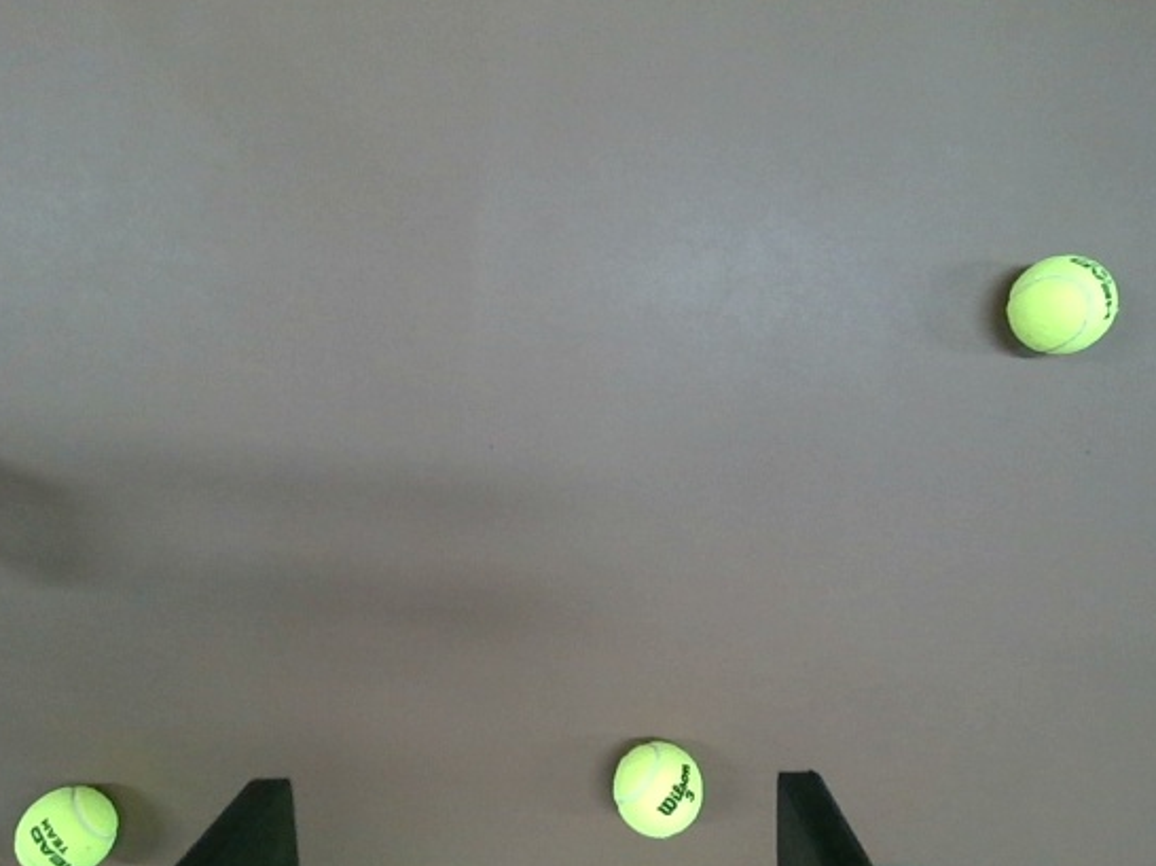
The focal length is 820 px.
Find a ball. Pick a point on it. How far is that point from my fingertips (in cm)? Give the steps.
Where the fingertips would meet: pixel (537, 786), depth ≈ 16.4 cm
Ball: pixel (1063, 299), depth ≈ 54.0 cm
Ahead = object depth − fingertip depth = 54.0 − 16.4 = 37.6 cm
Right of the fingertips ≈ 32.4 cm
Down from the fingertips ≈ -18.5 cm
Total distance = √(ahead² + right² + down²) = √(37.6² + 32.4² + (-18.5)²) = 53.0 cm
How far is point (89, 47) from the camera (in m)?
0.58
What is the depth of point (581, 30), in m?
0.57
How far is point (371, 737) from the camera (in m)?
0.66
